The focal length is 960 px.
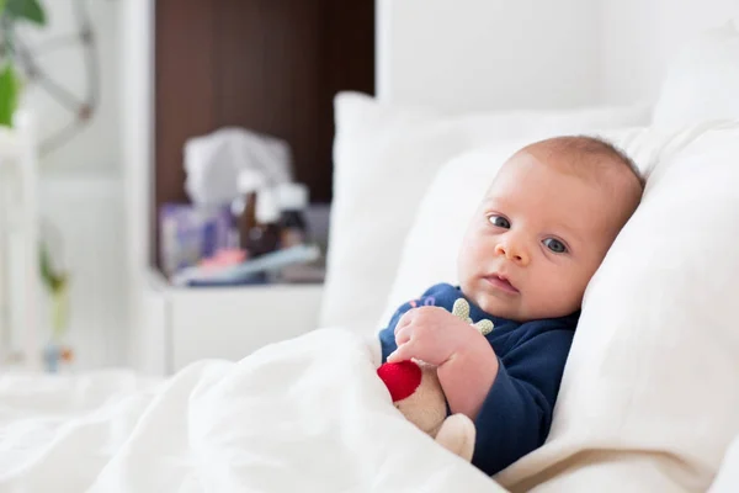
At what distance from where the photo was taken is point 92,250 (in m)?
2.93

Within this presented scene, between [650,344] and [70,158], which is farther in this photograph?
[70,158]

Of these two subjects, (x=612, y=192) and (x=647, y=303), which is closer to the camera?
(x=647, y=303)

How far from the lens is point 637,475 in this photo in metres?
0.68

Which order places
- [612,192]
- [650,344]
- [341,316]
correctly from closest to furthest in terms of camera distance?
[650,344], [612,192], [341,316]

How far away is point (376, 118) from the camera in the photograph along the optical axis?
1.64 metres

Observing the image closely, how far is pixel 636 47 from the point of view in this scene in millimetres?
1782

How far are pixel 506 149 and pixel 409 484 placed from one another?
2.17 feet

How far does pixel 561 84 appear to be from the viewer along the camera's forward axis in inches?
76.4

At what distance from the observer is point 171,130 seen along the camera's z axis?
258 centimetres

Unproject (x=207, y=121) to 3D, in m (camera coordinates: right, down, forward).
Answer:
(-0.44, -0.34, 2.63)

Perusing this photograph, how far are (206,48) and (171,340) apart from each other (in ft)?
3.29

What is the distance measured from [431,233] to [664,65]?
687 mm

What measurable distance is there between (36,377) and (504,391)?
0.78m

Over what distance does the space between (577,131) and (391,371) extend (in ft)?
2.04

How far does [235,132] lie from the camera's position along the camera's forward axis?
258cm

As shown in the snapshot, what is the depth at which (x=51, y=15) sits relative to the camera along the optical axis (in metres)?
2.88

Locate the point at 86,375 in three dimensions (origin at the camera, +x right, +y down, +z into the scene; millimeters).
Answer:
(-389, 177, 1316)

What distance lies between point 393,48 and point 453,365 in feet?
4.08

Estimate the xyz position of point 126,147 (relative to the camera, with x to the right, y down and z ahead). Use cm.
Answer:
(-70, -29, 277)

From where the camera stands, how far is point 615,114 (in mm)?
1382

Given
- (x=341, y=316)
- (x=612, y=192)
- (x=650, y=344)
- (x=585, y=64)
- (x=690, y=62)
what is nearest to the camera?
(x=650, y=344)

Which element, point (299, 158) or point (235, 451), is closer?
point (235, 451)
